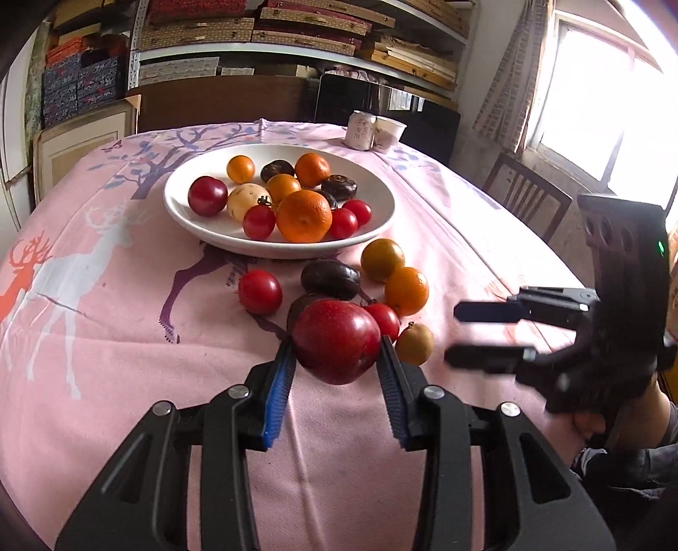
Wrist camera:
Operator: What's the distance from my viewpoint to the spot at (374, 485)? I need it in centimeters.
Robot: 10.2
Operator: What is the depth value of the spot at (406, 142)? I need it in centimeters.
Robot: 133.5
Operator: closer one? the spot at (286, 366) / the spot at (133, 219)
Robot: spot at (286, 366)
